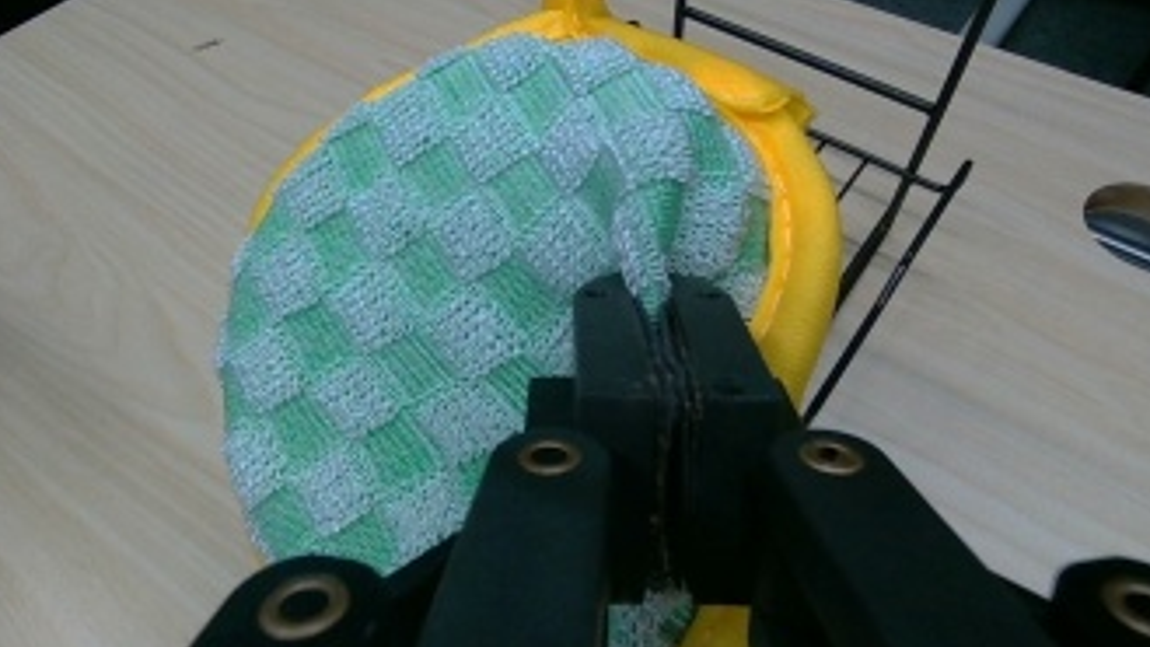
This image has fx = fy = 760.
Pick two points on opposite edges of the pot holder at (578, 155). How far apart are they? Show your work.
True size ≈ 12.6 cm
Opposite edges: (249, 523), (773, 82)
Size in the image = sqrt((773 - 249)^2 + (523 - 82)^2) = 685 px
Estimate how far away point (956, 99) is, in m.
0.359
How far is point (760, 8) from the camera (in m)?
0.408
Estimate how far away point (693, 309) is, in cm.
9.5
